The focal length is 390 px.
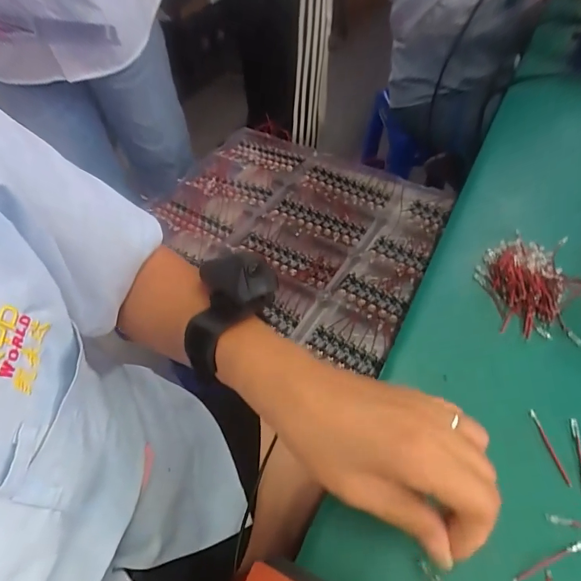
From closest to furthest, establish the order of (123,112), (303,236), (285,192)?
(303,236) < (285,192) < (123,112)

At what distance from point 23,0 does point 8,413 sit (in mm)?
731

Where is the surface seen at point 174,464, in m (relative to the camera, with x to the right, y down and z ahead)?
(-0.104, 0.155, 0.351)

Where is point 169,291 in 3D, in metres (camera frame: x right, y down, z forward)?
(-0.096, 0.001, 0.314)

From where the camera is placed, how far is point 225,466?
430 mm

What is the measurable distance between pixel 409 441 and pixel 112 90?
2.989 ft

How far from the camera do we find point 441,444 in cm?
19.7

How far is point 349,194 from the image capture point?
2.218ft

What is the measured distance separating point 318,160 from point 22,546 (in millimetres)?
675

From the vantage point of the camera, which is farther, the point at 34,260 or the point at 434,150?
the point at 434,150

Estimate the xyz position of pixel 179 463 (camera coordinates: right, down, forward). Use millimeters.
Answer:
(-101, 158, 360)

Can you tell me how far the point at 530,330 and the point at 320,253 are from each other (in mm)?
337

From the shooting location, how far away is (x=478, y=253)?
0.37m

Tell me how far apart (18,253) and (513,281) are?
0.35 m

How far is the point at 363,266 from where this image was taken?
583 mm

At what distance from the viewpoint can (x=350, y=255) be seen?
0.59 m

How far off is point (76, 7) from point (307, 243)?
524 millimetres

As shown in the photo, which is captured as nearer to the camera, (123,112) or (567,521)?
(567,521)

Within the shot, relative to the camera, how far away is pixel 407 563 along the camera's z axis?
0.23 m

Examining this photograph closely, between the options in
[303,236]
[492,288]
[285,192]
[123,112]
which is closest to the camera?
[492,288]

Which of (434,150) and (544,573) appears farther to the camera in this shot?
(434,150)

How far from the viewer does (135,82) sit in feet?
2.81

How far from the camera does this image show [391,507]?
20.5 centimetres
